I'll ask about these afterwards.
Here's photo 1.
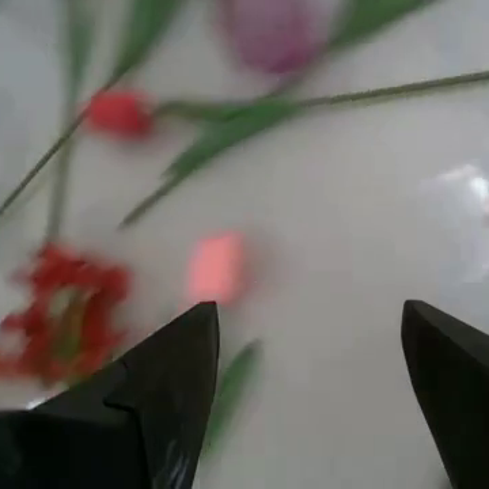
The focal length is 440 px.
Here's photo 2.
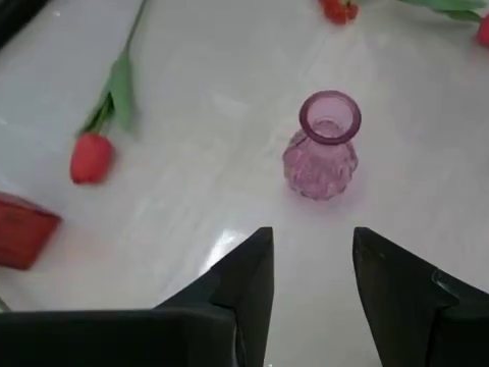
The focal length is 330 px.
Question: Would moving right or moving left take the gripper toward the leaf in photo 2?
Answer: Left

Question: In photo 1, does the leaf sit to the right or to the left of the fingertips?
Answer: Right

